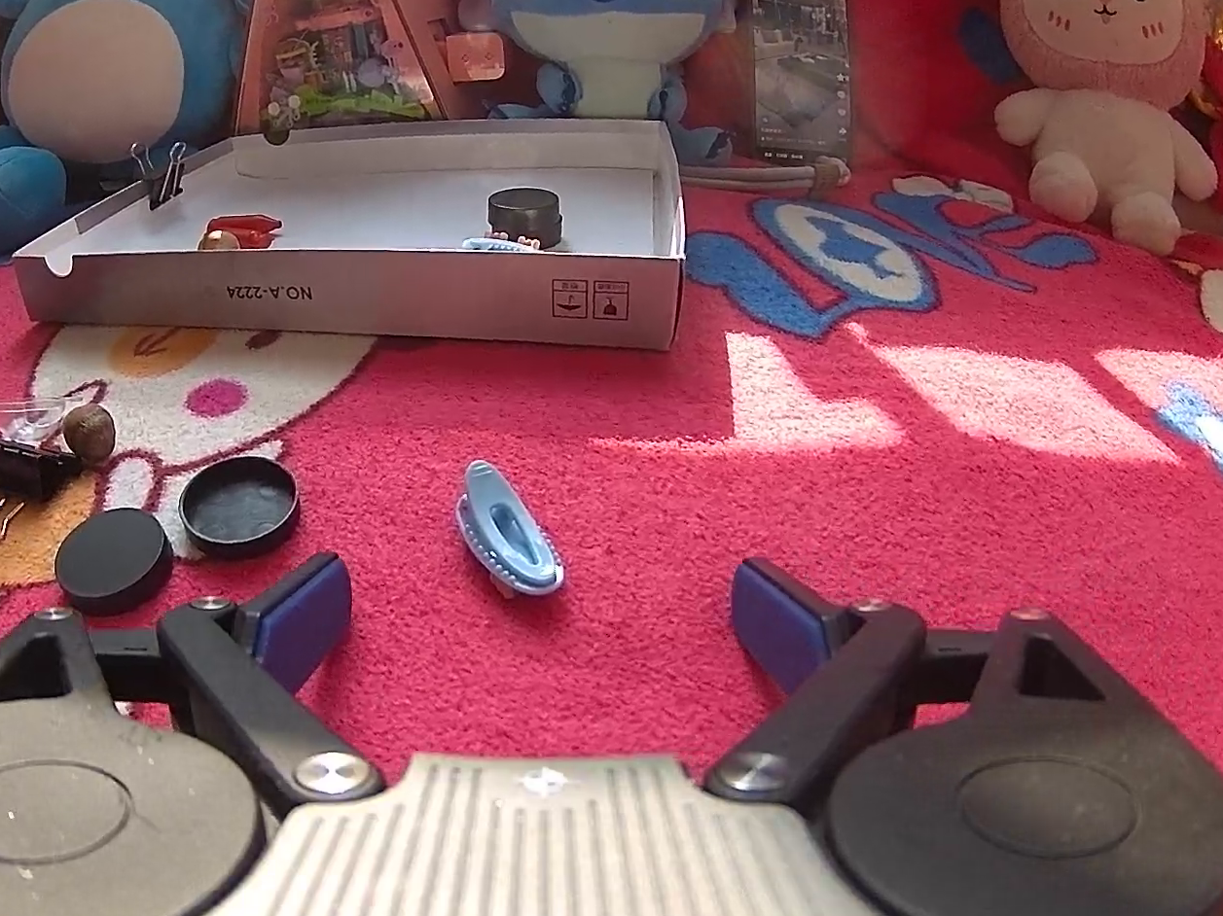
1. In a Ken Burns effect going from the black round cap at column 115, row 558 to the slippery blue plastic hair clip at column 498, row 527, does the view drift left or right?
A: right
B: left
A: right
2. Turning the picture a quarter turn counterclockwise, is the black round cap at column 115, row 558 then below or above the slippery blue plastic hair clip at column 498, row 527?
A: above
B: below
B: below
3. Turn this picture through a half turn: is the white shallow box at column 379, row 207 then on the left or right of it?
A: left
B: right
B: right
